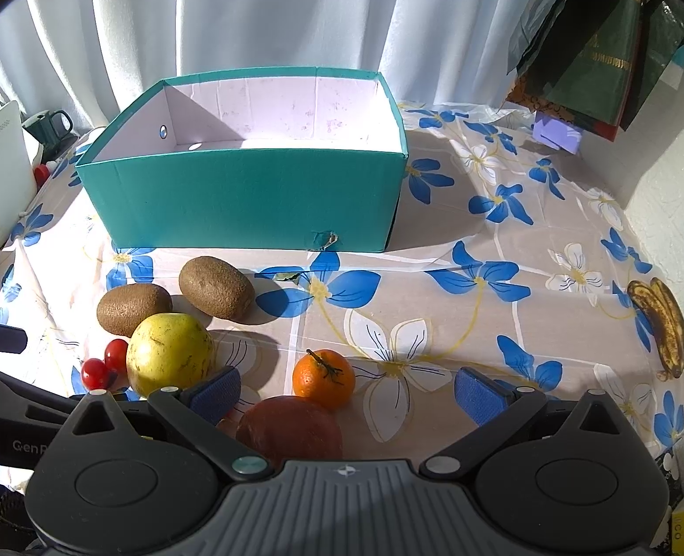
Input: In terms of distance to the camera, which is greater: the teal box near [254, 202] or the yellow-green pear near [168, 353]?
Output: teal box
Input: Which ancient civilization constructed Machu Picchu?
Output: The Inca civilization.
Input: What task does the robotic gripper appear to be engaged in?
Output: Apparently picking up fruit.
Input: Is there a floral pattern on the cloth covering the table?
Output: Yes, there is.
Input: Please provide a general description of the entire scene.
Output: A black two-fingered gripper extends over a table covered with a blue and white floral cloth. Several pieces of fruit lie in front of an open teal box, and more fruit rests at the right edge. A pale curtain hangs in the background, and sunlight casts shadows across the table.
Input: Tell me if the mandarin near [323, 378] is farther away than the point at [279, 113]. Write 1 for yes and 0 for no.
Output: 0
